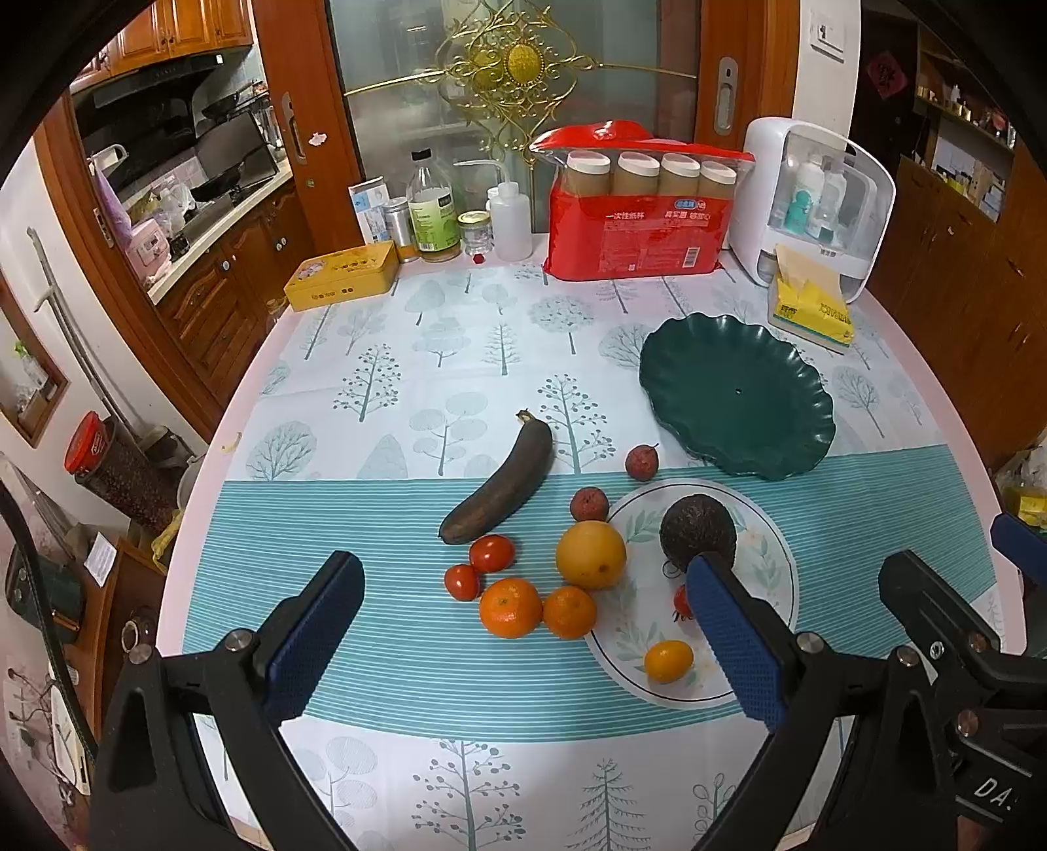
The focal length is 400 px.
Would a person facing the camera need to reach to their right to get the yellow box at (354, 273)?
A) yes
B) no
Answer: A
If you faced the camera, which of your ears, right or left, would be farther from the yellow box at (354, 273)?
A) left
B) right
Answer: A
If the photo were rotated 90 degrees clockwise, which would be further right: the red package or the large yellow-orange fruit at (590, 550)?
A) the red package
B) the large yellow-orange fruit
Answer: A
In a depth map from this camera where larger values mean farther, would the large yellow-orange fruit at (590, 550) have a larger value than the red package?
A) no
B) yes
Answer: A
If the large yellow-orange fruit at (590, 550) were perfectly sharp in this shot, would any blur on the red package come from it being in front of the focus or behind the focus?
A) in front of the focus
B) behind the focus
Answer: B
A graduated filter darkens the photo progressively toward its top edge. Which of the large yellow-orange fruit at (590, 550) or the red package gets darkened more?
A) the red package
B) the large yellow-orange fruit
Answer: A
